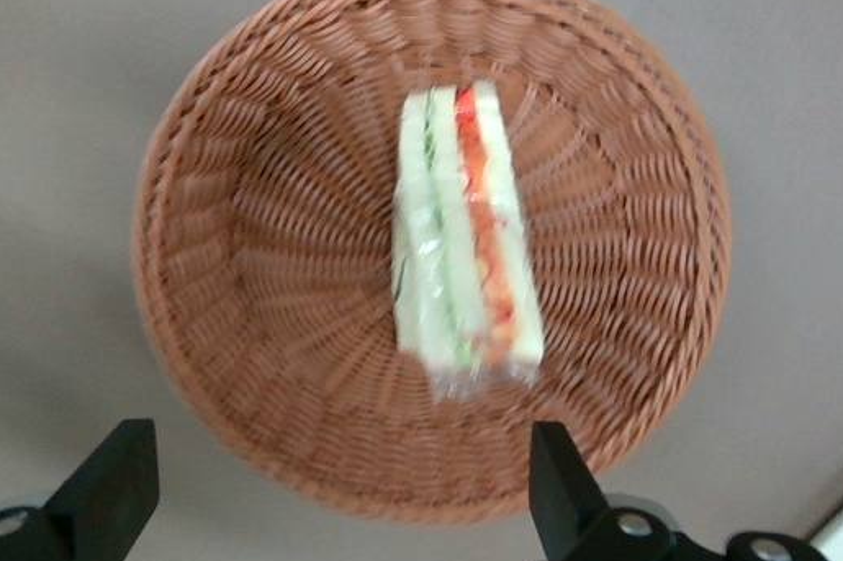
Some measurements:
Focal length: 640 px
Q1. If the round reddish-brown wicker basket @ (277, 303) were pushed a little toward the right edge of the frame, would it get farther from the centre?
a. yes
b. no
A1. b.

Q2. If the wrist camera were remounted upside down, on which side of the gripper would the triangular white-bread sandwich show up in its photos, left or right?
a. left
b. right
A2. a.

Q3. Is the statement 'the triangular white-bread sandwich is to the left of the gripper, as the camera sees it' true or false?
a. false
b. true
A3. a.

